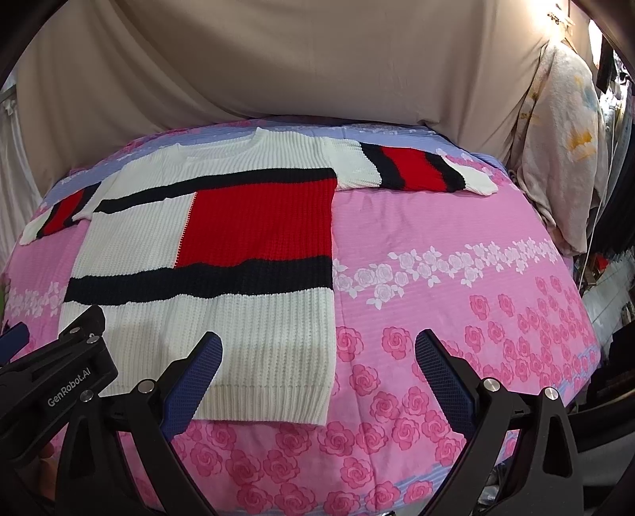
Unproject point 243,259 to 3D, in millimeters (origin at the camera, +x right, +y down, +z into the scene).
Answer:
(-90, -9, 279)

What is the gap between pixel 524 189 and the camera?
0.486 metres

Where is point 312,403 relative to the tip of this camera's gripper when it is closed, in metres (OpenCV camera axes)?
(-0.007, 0.085, 0.067)

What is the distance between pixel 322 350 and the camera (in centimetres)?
22.7

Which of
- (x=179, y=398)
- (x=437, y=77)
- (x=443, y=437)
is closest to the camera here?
(x=179, y=398)

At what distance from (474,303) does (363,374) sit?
0.183 m

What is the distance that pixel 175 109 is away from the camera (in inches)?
19.30

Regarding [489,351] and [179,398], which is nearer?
[179,398]

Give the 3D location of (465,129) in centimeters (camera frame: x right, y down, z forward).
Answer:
(39.6, -37.4, 50.4)

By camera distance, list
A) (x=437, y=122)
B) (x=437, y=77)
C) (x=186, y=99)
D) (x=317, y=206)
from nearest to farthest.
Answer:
(x=317, y=206)
(x=437, y=77)
(x=186, y=99)
(x=437, y=122)

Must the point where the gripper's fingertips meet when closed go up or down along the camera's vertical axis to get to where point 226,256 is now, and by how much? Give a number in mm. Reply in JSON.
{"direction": "up", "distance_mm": 49}

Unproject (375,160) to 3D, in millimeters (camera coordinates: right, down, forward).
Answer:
(108, -205, 436)

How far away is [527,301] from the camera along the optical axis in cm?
28.6

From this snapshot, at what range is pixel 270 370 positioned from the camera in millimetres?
213

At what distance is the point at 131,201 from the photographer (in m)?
0.350

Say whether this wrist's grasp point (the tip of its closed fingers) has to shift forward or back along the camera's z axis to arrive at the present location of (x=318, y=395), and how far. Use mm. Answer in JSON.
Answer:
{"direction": "forward", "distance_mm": 72}

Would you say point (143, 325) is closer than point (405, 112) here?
Yes

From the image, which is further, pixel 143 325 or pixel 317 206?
pixel 317 206

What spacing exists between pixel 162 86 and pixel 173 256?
0.516 m

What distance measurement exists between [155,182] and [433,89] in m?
0.671

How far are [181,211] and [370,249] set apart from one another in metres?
0.289

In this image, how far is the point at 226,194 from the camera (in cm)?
34.9

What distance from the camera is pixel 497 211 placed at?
41.5cm

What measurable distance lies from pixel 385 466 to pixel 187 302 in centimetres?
26.8

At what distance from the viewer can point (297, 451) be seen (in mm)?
174

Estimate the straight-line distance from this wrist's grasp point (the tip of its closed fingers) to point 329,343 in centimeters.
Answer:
11.0

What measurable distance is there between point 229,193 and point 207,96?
39.0 cm
